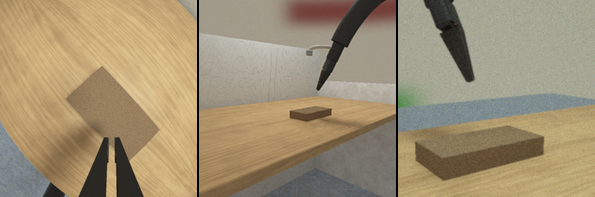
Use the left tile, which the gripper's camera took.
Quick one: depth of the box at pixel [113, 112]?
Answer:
Somewhere near 23.5 centimeters.
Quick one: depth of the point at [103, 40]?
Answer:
Somewhere near 27.5 centimeters.
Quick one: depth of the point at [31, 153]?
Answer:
Somewhere near 25.6 centimeters.
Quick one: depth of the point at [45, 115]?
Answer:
Somewhere near 26.2 centimeters.
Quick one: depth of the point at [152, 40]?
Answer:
Somewhere near 28.0 centimeters.
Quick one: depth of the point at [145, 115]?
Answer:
Somewhere near 23.6 centimeters.
